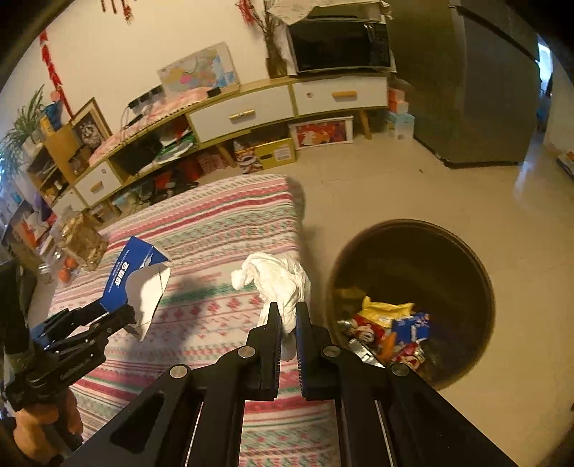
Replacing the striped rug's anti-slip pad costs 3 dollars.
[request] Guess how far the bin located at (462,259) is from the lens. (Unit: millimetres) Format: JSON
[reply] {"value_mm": 273}
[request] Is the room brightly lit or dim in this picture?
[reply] The room is brightly lit.
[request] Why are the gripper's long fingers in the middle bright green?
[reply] They're black, not green.
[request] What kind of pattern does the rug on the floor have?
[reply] Stripes with patterned bands
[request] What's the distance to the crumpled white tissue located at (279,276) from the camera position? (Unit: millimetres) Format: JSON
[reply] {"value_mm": 143}
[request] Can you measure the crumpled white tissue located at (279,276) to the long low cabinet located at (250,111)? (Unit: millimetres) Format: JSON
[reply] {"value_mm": 957}
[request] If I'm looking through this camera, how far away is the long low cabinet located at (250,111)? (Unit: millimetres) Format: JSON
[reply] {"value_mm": 832}
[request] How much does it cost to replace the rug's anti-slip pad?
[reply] 3 dollars
